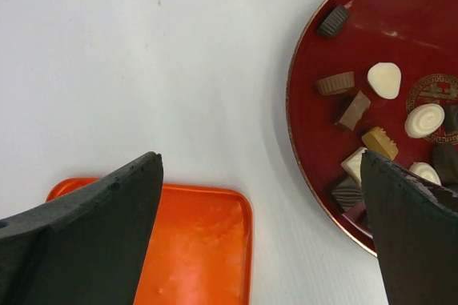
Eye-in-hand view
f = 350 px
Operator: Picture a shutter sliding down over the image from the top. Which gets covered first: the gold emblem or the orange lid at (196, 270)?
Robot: the gold emblem
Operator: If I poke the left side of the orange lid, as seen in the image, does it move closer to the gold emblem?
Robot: yes
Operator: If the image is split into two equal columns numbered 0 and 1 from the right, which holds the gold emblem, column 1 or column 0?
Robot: column 0
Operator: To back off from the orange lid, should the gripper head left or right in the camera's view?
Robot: right
